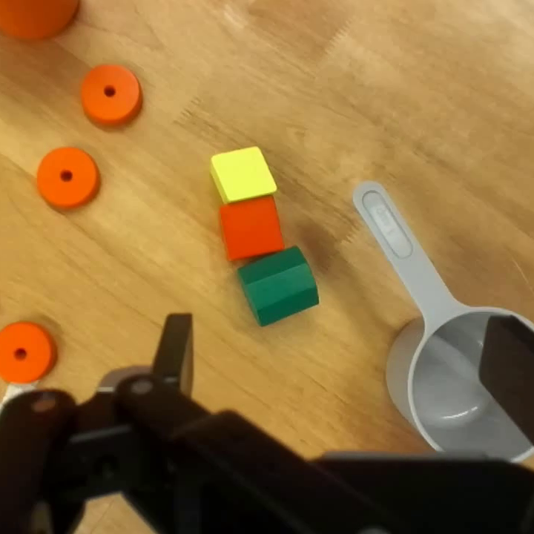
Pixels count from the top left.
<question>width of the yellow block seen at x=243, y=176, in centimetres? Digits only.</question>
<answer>3.2</answer>
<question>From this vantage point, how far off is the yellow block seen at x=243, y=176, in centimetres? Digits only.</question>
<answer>31.0</answer>
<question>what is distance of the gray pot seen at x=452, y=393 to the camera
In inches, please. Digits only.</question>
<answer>13.6</answer>
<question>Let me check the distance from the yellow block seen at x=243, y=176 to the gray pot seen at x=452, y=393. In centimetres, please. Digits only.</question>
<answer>19.0</answer>
